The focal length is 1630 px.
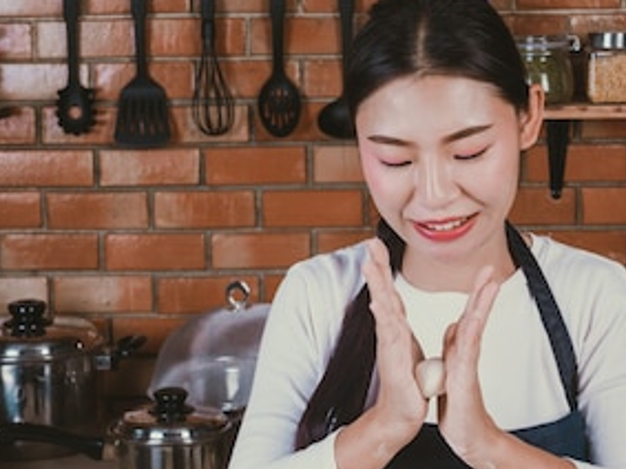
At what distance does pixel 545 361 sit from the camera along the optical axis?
222 cm

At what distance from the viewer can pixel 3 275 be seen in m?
3.38

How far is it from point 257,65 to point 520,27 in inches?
21.0

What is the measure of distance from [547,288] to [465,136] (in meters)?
0.33

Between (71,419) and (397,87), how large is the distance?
4.39 feet

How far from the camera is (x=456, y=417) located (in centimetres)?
180

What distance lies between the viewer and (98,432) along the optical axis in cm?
322

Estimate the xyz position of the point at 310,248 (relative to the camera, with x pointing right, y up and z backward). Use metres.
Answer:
(0.00, -0.03, -3.33)

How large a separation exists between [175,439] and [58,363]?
352 millimetres

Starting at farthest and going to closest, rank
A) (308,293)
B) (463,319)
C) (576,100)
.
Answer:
(576,100) → (308,293) → (463,319)

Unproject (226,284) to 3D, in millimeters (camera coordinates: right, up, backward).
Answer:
(-177, -102, -3353)

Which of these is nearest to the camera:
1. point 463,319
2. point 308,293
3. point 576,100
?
point 463,319

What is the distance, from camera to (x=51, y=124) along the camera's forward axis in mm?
3330

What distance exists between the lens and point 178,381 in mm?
3200

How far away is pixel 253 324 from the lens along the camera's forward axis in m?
3.22

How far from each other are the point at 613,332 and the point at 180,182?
1342 millimetres

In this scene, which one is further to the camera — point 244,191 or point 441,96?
point 244,191

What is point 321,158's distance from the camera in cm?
331

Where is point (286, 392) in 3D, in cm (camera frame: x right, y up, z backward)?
(-4, -21, -217)

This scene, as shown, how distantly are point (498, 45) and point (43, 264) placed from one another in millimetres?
1552

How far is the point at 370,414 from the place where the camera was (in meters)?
1.88

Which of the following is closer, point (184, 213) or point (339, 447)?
point (339, 447)
